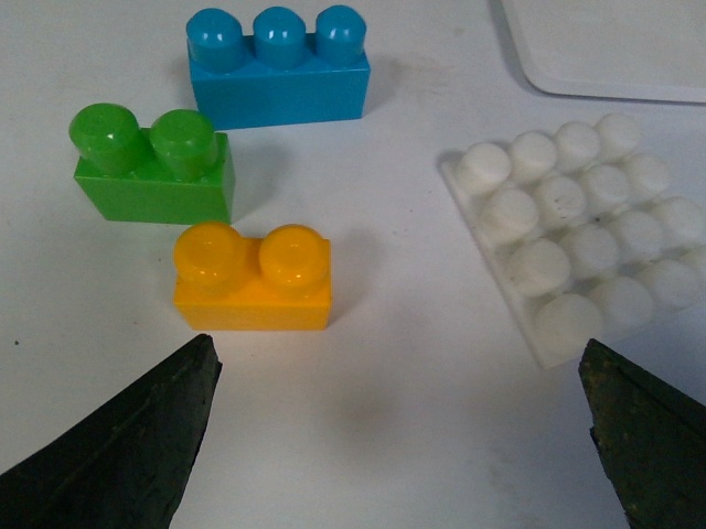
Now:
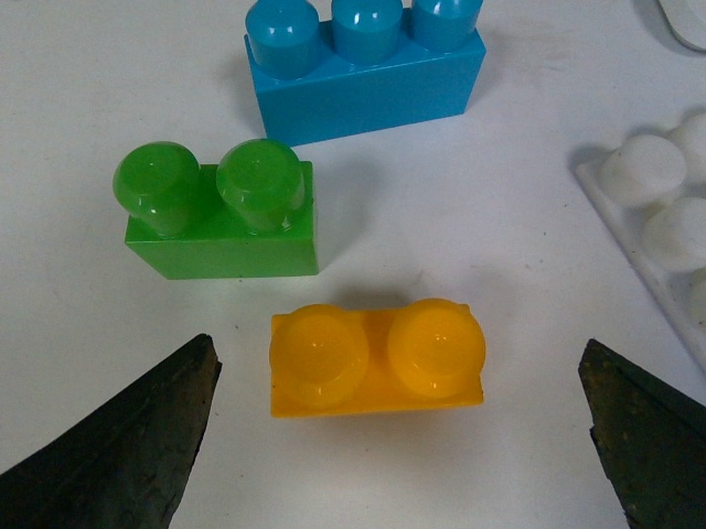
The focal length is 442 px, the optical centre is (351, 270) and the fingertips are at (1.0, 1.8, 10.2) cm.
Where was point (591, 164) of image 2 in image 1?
[450, 163]
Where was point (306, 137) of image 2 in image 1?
[231, 123]
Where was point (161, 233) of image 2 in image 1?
[105, 174]
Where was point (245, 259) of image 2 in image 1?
[170, 203]
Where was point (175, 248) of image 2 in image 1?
[114, 186]
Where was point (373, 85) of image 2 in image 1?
[284, 86]
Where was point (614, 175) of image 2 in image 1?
[463, 170]
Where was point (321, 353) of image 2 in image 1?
[209, 249]
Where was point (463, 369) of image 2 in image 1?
[309, 266]
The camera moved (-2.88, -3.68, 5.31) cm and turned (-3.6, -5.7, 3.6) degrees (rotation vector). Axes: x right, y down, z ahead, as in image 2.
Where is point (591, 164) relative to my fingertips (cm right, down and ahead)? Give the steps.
In image 1: (450, 163)
Lens distortion: small
Without the rotation = (450, 163) rotated by (3.6, 5.7, -3.6) degrees = (491, 122)
Disparity in x = 491 - 591 = -100 px
Pixels from centre = 491 - 351 = 140 px
Depth = (focal length · move right - pixels from centre · move ahead) / disparity = (442 · (-2.88) - 140 · 5.31) / (-100) = (-1272.96 - 743.4) / (-100) = -2016.36 / (-100) = 20.2 cm
Right of the camera ≈ 11.2 cm
Down from the camera ≈ -4.9 cm
Offset = (right, down, depth) - fingertips = (11.2, -4.9, 20.2) - (1.0, 1.8, 10.2) = (10.2, -6.7, 10.0) cm
Between the fingers? no
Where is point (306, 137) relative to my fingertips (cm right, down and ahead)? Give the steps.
In image 1: (231, 123)
Lens distortion: small
Without the rotation = (231, 123) rotated by (3.6, 5.7, -3.6) degrees = (265, 102)
Disparity in x = 265 - 306 = -41 px
Pixels from centre = 265 - 351 = -86 px
Depth = (focal length · move right - pixels from centre · move ahead) / disparity = (442 · (-2.88) - (-86) · 5.31) / (-41) = (-1272.96 - (-456.66)) / (-41) = -816.3 / (-41) = 19.9 cm
Right of the camera = (x - centre x) · depth / focal length = (306 - 351) · 19.9 / 442 = -2.0 cm
Down from the camera = (y - centre y) · depth / focal length = (137 - 270) · 19.9 / 442 = -6.0 cm
Offset = (right, down, depth) - fingertips = (-2.0, -6.0, 19.9) - (1.0, 1.8, 10.2) = (-3.0, -7.8, 9.7) cm
Between the fingers? no
